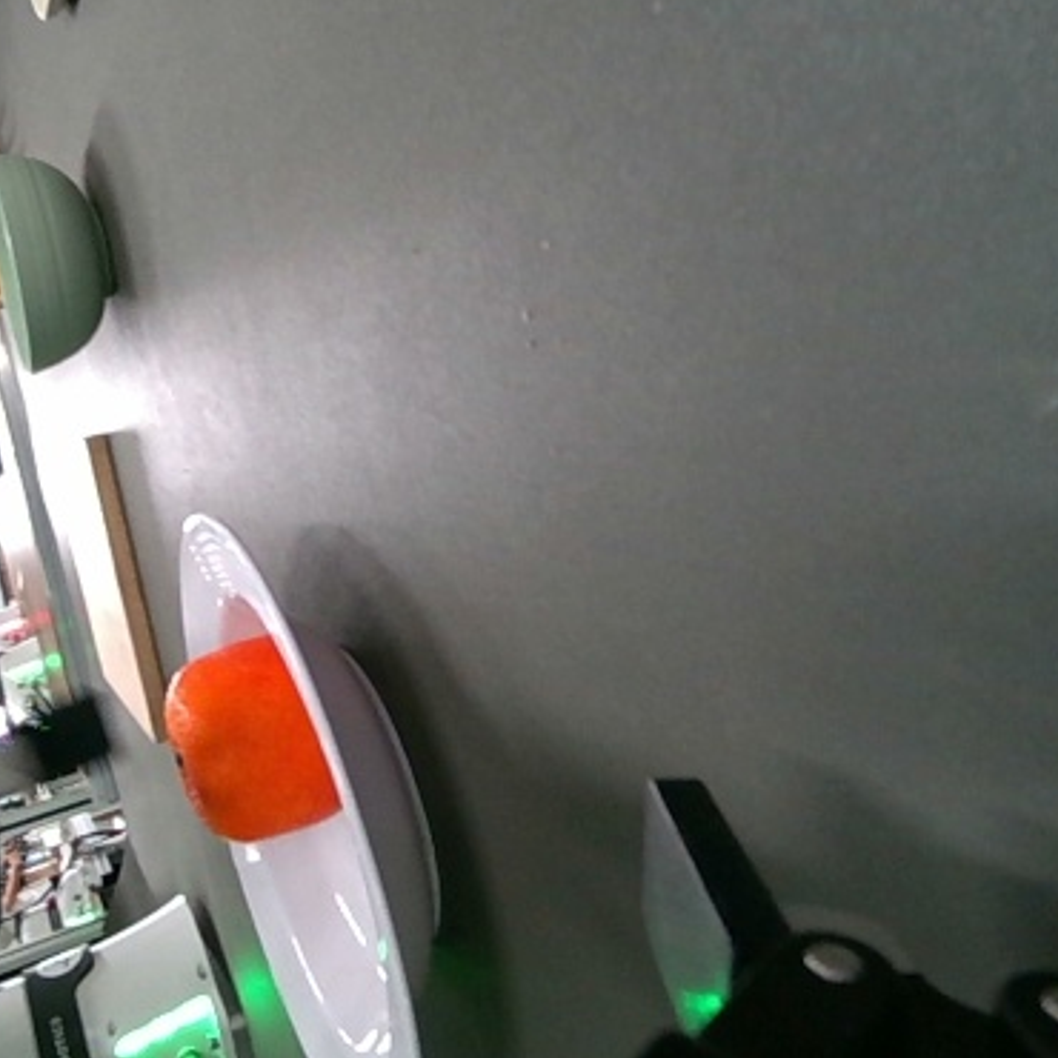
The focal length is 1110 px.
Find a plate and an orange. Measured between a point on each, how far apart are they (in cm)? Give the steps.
Plate: at (330, 922), depth ≈ 41.7 cm
Orange: at (247, 750), depth ≈ 35.5 cm
Gap across the image ≈ 8.7 cm
Depth gap = 41.7 - 35.5 = 6.2 cm
Straight-line distance = sqrt(gap across the image^2 + depth gap^2) = sqrt(8.7^2 + 6.2^2) = 10.7 cm
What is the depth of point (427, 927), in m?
0.301
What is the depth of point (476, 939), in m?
0.319
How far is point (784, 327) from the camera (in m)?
0.154
